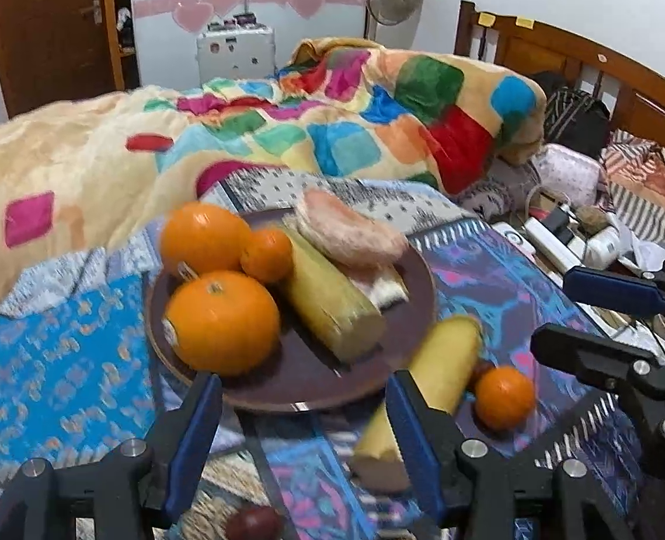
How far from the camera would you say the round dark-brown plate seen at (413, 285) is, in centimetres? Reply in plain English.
The depth is 24.4 centimeters.
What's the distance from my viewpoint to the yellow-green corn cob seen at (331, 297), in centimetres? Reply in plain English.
Approximately 19.6 centimeters.
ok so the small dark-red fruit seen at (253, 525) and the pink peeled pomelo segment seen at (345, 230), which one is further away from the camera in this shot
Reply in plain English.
It's the pink peeled pomelo segment.
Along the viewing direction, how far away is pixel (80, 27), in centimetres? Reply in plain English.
Maybe 146.1 centimeters.
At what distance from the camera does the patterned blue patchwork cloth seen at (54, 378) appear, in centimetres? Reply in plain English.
Somewhere near 18.1 centimeters.
